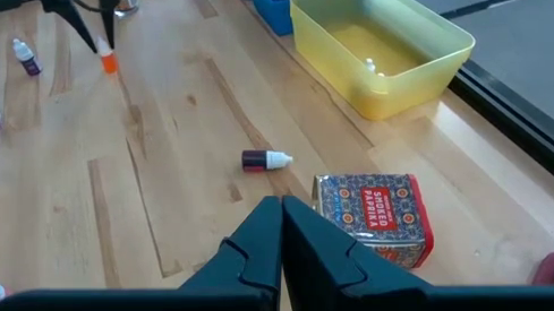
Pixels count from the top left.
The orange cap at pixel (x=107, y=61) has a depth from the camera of forty-five centimetres.
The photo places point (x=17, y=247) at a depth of thirty-one centimetres.
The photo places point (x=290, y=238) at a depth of nine centimetres.
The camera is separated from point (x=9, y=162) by thirty-seven centimetres.
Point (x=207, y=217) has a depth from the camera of thirty-three centimetres.
